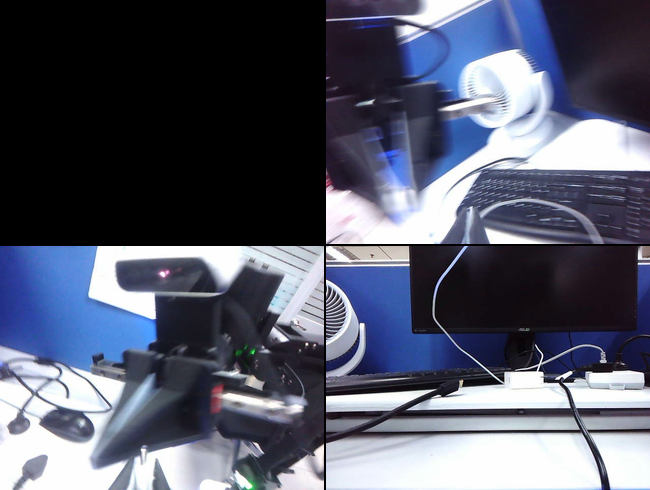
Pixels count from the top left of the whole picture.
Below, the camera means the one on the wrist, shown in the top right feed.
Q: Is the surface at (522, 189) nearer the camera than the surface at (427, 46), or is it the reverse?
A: The surface at (522, 189)
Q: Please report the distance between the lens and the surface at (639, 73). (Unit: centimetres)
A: Approximately 30.9 centimeters
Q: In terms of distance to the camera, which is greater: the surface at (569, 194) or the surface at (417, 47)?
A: The surface at (417, 47)
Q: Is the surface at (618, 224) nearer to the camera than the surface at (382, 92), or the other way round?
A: The surface at (382, 92)
